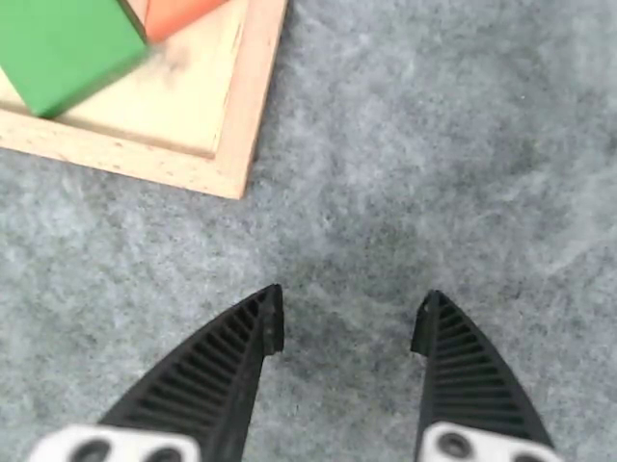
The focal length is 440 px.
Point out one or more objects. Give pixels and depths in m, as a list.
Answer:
- green square [63,43]: 0.115 m

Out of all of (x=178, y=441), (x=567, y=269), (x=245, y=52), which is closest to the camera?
(x=178, y=441)

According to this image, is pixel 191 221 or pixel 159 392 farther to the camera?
pixel 191 221

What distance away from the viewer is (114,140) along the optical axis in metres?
0.122

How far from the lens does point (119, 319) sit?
0.431 ft

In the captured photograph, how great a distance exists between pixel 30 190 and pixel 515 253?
0.484ft

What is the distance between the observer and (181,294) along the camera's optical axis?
13.3 centimetres

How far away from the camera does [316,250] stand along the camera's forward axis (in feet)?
0.441

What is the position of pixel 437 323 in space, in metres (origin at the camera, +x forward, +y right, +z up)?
(0.110, 0.033, -0.025)

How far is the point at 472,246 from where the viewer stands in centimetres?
13.9

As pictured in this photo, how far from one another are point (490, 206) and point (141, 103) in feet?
0.358

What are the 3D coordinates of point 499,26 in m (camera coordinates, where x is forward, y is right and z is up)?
(0.134, 0.060, 0.061)

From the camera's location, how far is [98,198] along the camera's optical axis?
0.420 ft

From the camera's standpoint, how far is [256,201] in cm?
13.2

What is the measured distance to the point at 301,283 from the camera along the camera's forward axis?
0.443ft

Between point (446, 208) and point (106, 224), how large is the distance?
103 millimetres

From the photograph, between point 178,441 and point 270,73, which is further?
point 270,73

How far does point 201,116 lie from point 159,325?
0.064 m
